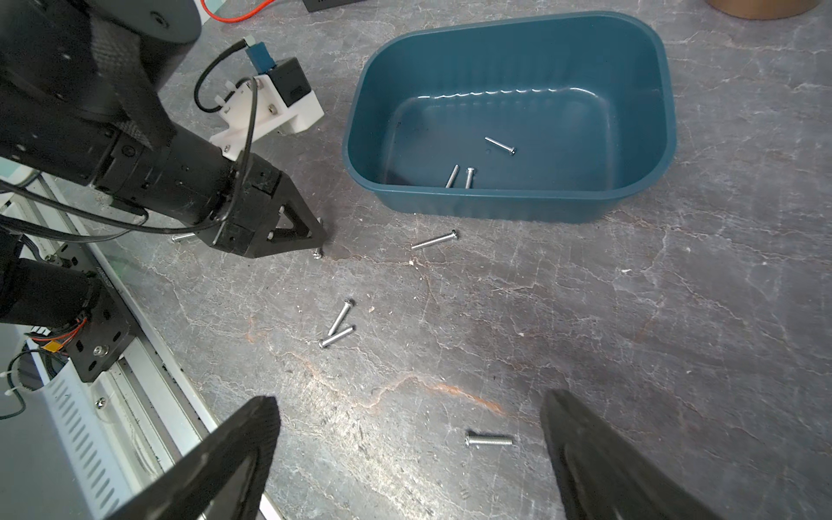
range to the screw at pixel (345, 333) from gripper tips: 0.18m.
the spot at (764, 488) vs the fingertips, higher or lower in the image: Lower.
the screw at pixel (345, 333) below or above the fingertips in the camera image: Above.
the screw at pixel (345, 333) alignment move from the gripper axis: Left 0.06m, down 0.09m.
